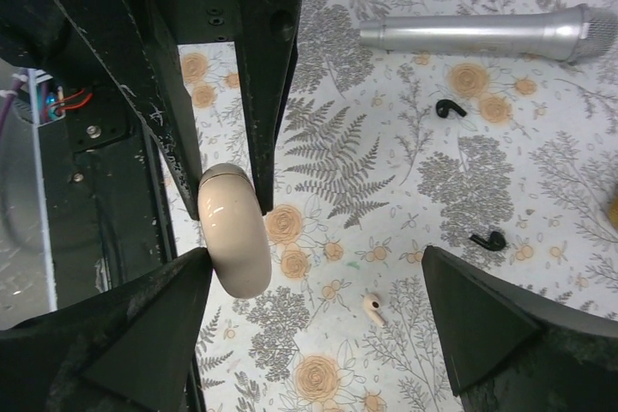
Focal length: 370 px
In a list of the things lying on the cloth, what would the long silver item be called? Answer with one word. Microphone
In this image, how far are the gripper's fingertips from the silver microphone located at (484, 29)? 12.7 inches
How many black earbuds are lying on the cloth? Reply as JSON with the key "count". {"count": 2}
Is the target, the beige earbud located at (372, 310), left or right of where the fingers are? right
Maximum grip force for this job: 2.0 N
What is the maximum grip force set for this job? The maximum grip force is 2.0 N.
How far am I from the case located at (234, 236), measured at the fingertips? 1.4 inches
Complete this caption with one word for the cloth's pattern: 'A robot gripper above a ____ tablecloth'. Floral
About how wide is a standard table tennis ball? A standard table tennis ball is 40 mm in diameter.
